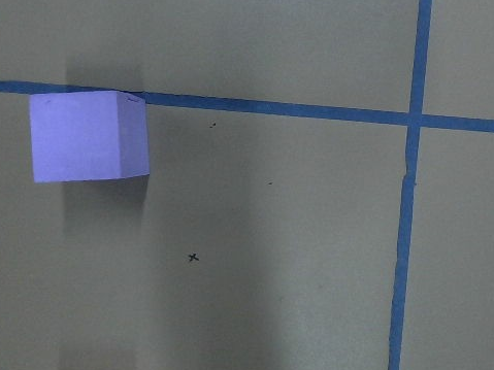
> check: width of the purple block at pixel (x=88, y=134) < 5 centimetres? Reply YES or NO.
NO
